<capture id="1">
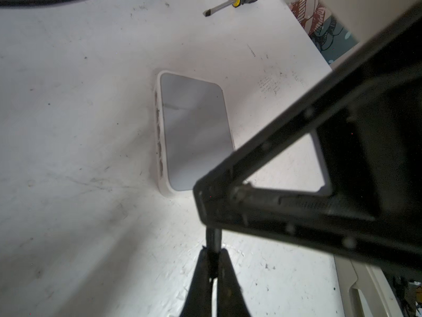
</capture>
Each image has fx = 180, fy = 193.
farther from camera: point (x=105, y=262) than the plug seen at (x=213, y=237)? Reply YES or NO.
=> YES.
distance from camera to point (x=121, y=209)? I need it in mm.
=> 131
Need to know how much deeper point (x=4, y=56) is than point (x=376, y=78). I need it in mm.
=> 82
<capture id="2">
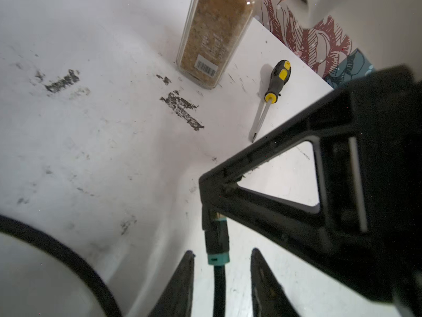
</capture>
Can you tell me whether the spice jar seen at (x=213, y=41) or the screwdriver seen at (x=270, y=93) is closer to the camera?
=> spice jar
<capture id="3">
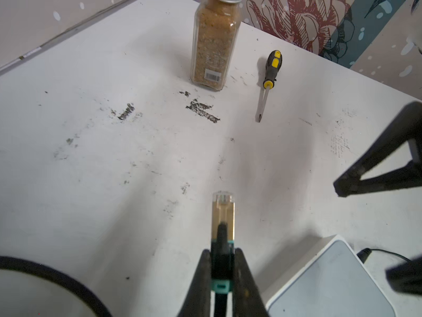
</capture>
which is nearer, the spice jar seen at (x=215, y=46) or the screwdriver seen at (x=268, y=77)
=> spice jar
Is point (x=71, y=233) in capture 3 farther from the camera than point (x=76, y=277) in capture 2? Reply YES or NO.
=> YES.
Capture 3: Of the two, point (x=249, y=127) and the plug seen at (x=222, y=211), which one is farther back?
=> point (x=249, y=127)
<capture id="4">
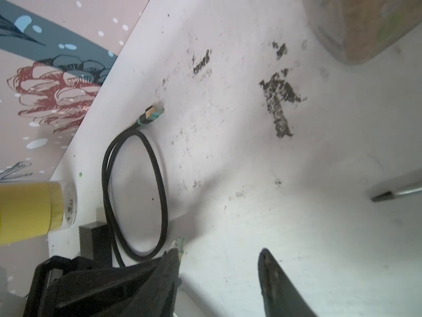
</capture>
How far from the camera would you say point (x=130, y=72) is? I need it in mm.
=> 273
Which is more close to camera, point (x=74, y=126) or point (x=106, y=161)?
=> point (x=106, y=161)
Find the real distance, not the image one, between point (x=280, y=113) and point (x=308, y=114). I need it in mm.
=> 18
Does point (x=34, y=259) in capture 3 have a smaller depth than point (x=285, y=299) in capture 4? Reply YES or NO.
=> NO.
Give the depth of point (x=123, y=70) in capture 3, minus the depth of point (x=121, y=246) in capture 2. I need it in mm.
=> 138
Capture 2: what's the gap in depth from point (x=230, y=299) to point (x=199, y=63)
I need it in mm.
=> 52
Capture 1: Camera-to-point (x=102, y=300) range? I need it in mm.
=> 113
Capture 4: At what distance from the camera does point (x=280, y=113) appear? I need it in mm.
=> 128
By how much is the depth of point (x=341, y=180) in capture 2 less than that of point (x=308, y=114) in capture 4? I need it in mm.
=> 56
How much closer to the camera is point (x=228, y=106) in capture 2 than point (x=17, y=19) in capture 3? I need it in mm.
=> 39
